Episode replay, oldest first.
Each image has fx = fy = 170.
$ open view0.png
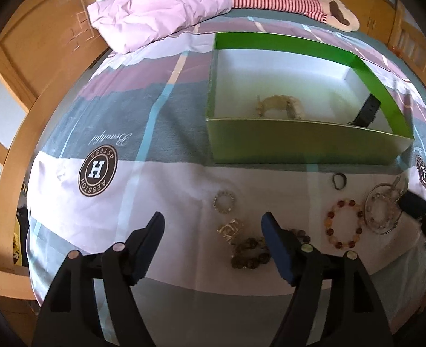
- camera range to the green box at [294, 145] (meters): 0.141
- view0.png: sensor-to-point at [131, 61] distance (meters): 0.330
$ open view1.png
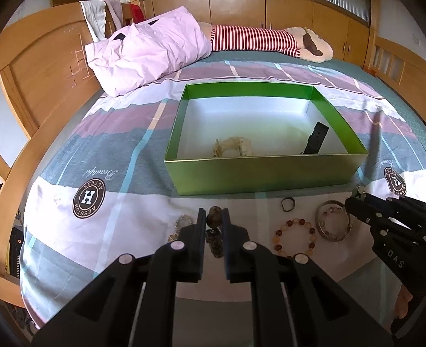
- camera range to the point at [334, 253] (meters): 0.157
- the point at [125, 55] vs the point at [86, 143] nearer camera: point at [86, 143]
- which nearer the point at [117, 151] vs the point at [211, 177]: point at [211, 177]
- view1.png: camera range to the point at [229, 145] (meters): 0.265
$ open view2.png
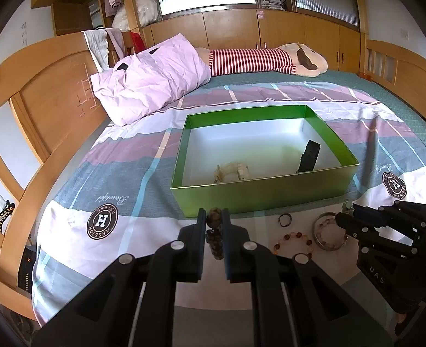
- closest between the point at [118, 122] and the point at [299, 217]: point at [299, 217]
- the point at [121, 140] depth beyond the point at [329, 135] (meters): 0.213
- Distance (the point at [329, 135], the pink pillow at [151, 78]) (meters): 0.604
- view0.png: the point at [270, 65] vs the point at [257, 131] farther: point at [270, 65]
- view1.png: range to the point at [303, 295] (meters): 0.046
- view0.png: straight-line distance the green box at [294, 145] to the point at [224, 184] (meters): 0.080
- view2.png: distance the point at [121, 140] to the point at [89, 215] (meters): 0.273
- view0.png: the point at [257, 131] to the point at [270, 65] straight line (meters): 0.210
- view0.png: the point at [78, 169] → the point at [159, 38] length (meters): 0.439
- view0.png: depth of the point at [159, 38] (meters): 0.371
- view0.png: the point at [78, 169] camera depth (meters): 0.207
